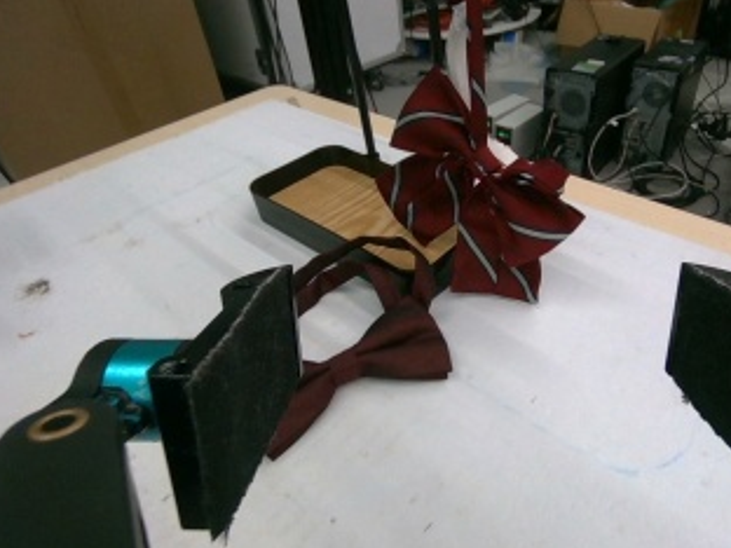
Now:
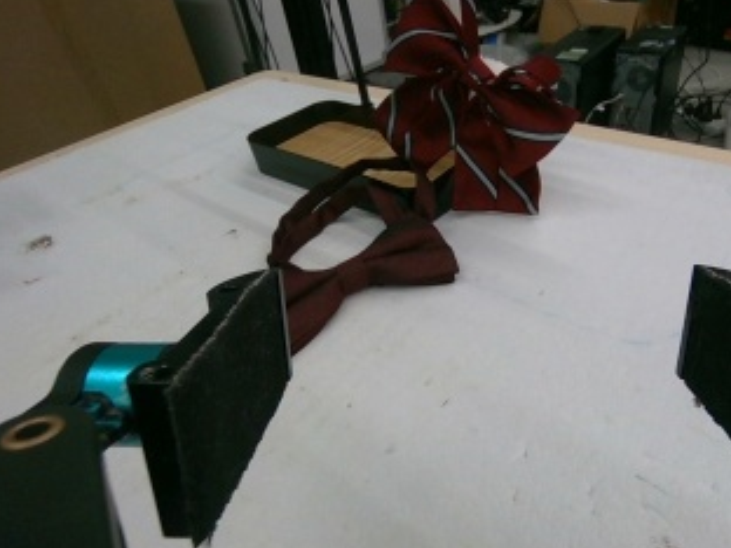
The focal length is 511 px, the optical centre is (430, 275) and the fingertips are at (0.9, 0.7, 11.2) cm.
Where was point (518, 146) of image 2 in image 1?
[521, 241]
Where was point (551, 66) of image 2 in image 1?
[558, 171]
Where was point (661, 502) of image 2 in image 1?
out of view
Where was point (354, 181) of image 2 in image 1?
[353, 254]
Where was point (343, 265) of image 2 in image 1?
[335, 359]
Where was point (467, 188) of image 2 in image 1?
[467, 269]
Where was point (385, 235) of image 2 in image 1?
[380, 323]
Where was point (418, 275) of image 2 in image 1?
[410, 372]
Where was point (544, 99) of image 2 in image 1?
[550, 199]
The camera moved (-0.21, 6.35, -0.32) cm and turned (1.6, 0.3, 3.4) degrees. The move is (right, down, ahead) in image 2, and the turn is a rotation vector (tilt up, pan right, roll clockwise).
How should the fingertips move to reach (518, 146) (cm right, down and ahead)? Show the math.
In image 1: (521, 241)
Lens distortion: small
With the camera's turn undone = (521, 241) rotated by (-1.6, -0.3, -3.4) degrees = (516, 250)
Shift in y = 250 - 146 = 104 px
Pixels from centre = 250 - 275 = -25 px
Depth = (focal length · move down - pixels from centre · move ahead) / shift = (511 · 6.35 - (-25) · (-0.32)) / 104 = (3244.85 - 8) / 104 = 3236.85 / 104 = 31.1 cm
Right of the camera = (x - centre x) · depth / focal length = (518 - 430) · 31.1 / 511 = 5.4 cm
Down from the camera = (y - centre y) · depth / focal length = (146 - 275) · 31.1 / 511 = -7.9 cm
From the fingertips = (right, down, depth) - fingertips = (5.4, -7.9, 31.1) - (0.9, 0.7, 11.2) = (4.5, -8.6, 19.9) cm
Is that point where the fingertips would close? no
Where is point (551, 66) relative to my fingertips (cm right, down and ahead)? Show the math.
In image 1: (558, 171)
Lens distortion: small
With the camera's turn undone = (558, 171) rotated by (-1.6, -0.3, -3.4) degrees = (549, 179)
Shift in y = 179 - 66 = 113 px
Pixels from centre = 179 - 275 = -96 px
Depth = (focal length · move down - pixels from centre · move ahead) / shift = (511 · 6.35 - (-96) · (-0.32)) / 113 = (3244.85 - 30.72) / 113 = 3214.13 / 113 = 28.4 cm
Right of the camera = (x - centre x) · depth / focal length = (551 - 430) · 28.4 / 511 = 6.7 cm
Down from the camera = (y - centre y) · depth / focal length = (66 - 275) · 28.4 / 511 = -11.6 cm
From the fingertips = (right, down, depth) - fingertips = (6.7, -11.6, 28.4) - (0.9, 0.7, 11.2) = (5.8, -12.3, 17.2) cm
Is that point where the fingertips would close? no
